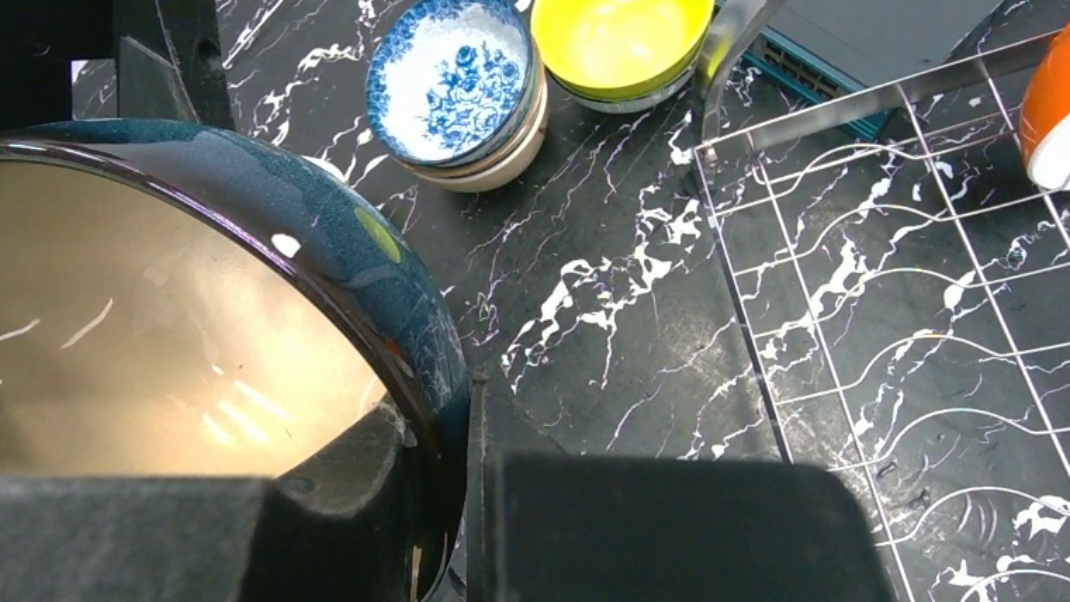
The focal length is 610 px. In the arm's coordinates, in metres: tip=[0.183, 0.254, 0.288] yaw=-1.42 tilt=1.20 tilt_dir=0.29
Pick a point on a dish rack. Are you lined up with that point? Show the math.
Dish rack: pixel (894, 245)
Spot straight below the gripper: (452, 372)
Error right in the image: about 0.181 m
Error up in the image: about 0.112 m
Image right, in the arm's axes = (cos(yaw), sin(yaw)) = (cos(-1.42), sin(-1.42)) = (0.150, -0.989)
Image up, in the arm's axes = (-sin(yaw), cos(yaw)) = (0.989, 0.150)
Move = error right * image right + error up * image up = 0.181 * (0.150, -0.989) + 0.112 * (0.989, 0.150) = (0.138, -0.162) m
Target = tip + move = (0.183, 0.254) + (0.138, -0.162) = (0.321, 0.092) m
Length of the move = sqrt(0.138^2 + (-0.162)^2) = 0.213 m
Lined up (within 0.02 m)? 0.213 >= 0.02, so no
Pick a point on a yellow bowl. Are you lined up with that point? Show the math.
Yellow bowl: pixel (622, 13)
Spot straight below the gripper: (452, 372)
Error right in the image: about 0.036 m
Error up in the image: about 0.283 m
Image right, in the arm's axes = (cos(yaw), sin(yaw)) = (cos(-1.42), sin(-1.42)) = (0.150, -0.989)
Image up, in the arm's axes = (-sin(yaw), cos(yaw)) = (0.989, 0.150)
Move = error right * image right + error up * image up = 0.036 * (0.150, -0.989) + 0.283 * (0.989, 0.150) = (0.285, 0.007) m
Target = tip + move = (0.183, 0.254) + (0.285, 0.007) = (0.468, 0.261) m
Length of the move = sqrt(0.285^2 + 0.007^2) = 0.285 m
Lined up (within 0.02 m)? 0.285 >= 0.02, so no
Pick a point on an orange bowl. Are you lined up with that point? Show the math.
Orange bowl: pixel (1048, 128)
Spot straight below the gripper: (452, 372)
Error right in the image: about 0.219 m
Error up in the image: about 0.125 m
Image right, in the arm's axes = (cos(yaw), sin(yaw)) = (cos(-1.42), sin(-1.42)) = (0.150, -0.989)
Image up, in the arm's axes = (-sin(yaw), cos(yaw)) = (0.989, 0.150)
Move = error right * image right + error up * image up = 0.219 * (0.150, -0.989) + 0.125 * (0.989, 0.150) = (0.156, -0.198) m
Target = tip + move = (0.183, 0.254) + (0.156, -0.198) = (0.339, 0.056) m
Length of the move = sqrt(0.156^2 + (-0.198)^2) = 0.252 m
Lined up (within 0.02 m)? 0.252 >= 0.02, so no
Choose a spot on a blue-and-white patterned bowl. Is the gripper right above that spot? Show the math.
Blue-and-white patterned bowl: pixel (452, 62)
Spot straight below the gripper: (452, 372)
Error right in the image: about -0.081 m
Error up in the image: about 0.258 m
Image right, in the arm's axes = (cos(yaw), sin(yaw)) = (cos(-1.42), sin(-1.42)) = (0.150, -0.989)
Image up, in the arm's axes = (-sin(yaw), cos(yaw)) = (0.989, 0.150)
Move = error right * image right + error up * image up = -0.081 * (0.150, -0.989) + 0.258 * (0.989, 0.150) = (0.243, 0.119) m
Target = tip + move = (0.183, 0.254) + (0.243, 0.119) = (0.426, 0.373) m
Length of the move = sqrt(0.243^2 + 0.119^2) = 0.271 m
Lined up (within 0.02 m)? 0.271 >= 0.02, so no
